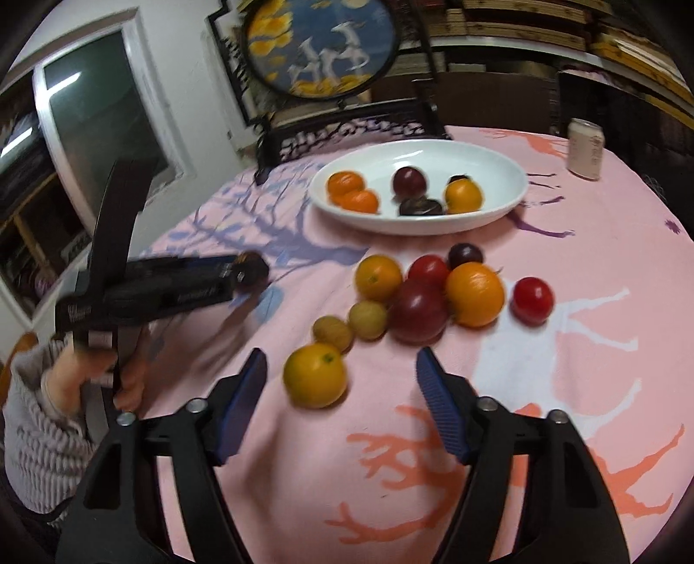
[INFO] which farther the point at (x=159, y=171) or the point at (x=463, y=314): point at (x=159, y=171)
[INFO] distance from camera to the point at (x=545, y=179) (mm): 269
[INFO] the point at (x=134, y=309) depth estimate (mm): 115
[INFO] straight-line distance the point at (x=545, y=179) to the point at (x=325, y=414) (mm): 384
